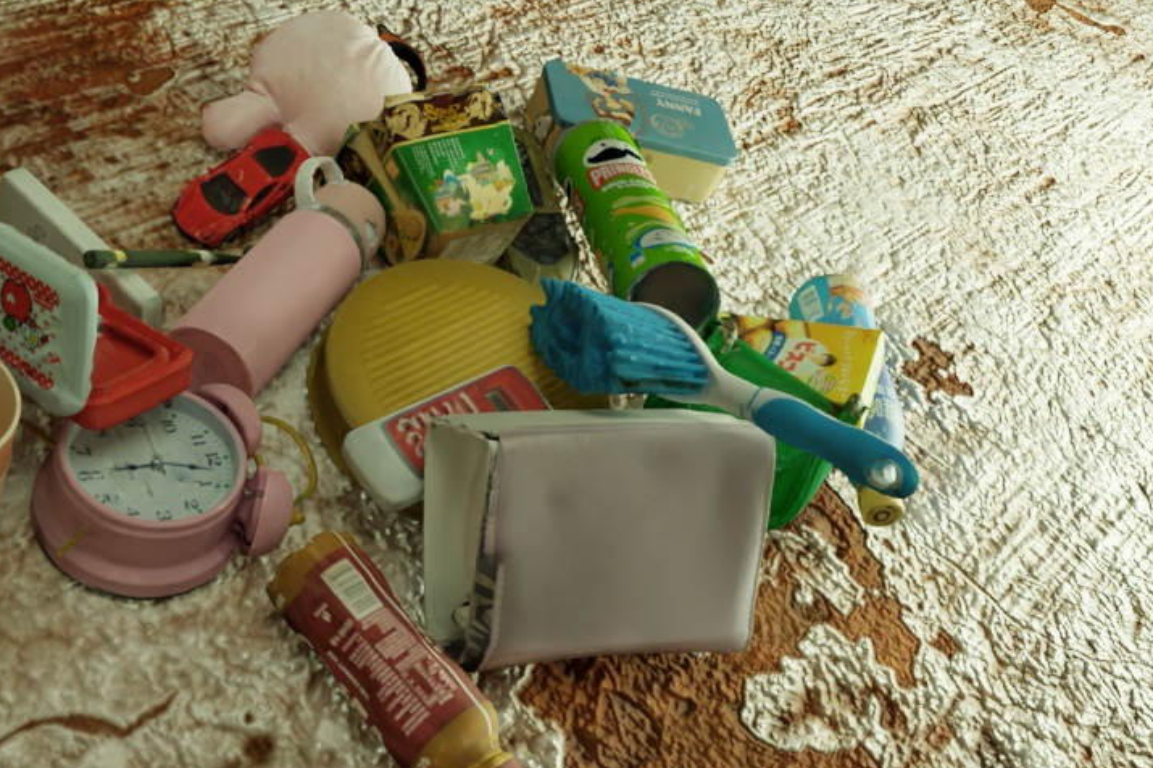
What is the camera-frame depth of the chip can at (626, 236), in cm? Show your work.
Edges: (580, 124), (699, 329)
Actual size parallel to the image plane ≈ 17.5 cm
Size in pixels = √((699 − 580)² + (329 − 124)²) = 237 px
Focal length ≈ 1480 px
Distance = focal length × actual size ÷ size in pixels = 1480 × 17.5 ÷ 237 = 109.3 cm
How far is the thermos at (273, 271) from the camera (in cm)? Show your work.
Edges: (355, 183), (193, 389)
Actual size parallel to the image plane ≈ 16.8 cm
Size in pixels = √((355 − 193)² + (389 − 183)²) = 262 px
Distance = focal length × actual size ÷ size in pixels = 1480 × 16.8 ÷ 262 = 94.9 cm
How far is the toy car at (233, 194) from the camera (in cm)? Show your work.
Edges: (181, 232), (303, 146)
Actual size parallel to the image plane ≈ 10.2 cm
Size in pixels = √((303 − 181)² + (232 − 146)²) = 149 px
Distance = focal length × actual size ÷ size in pixels = 1480 × 10.2 ÷ 149 = 101.3 cm
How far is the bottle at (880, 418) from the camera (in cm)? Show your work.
Edges: (817, 275), (903, 516)
Actual size parallel to the image plane ≈ 19.0 cm
Size in pixels = √((903 − 817)² + (516 − 275)²) = 256 px
Distance = focal length × actual size ÷ size in pixels = 1480 × 19.0 ÷ 256 = 109.8 cm
